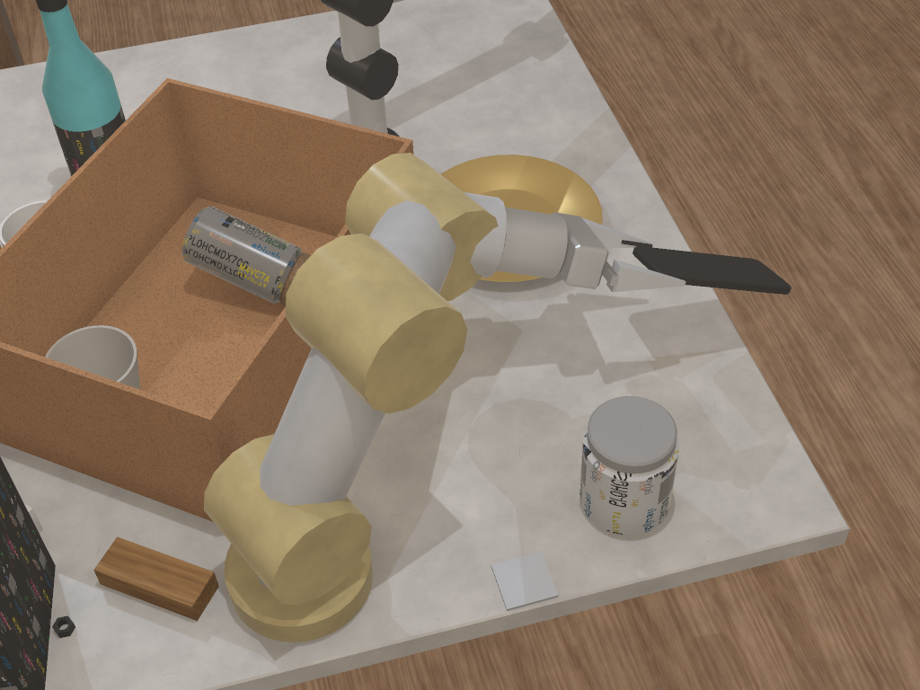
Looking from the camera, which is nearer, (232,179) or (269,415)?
(269,415)

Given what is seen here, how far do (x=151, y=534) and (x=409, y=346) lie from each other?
0.39 m

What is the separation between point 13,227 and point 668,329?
0.71m

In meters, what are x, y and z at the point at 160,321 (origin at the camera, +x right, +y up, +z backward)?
(-0.327, 0.026, -1.367)

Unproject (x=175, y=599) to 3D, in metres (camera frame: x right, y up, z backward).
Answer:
(-0.251, -0.225, -1.106)

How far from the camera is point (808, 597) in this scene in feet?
7.17

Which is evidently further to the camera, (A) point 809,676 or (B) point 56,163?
(A) point 809,676

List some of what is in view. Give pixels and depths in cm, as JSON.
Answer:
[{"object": "phone", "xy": [712, 269], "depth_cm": 125.1}, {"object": "jar", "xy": [628, 465], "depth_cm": 108.5}]

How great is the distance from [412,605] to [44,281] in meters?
0.51

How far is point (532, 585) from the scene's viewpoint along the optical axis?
112.8 centimetres

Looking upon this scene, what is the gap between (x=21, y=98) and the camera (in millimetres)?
1654

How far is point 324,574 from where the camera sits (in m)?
1.06

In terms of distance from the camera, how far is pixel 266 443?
1068 mm

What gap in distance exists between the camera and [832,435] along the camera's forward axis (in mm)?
2419

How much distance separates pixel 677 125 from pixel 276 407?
211.6 centimetres

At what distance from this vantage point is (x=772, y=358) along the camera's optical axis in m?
2.56

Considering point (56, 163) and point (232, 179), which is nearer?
point (232, 179)

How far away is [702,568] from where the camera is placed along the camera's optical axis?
3.756ft
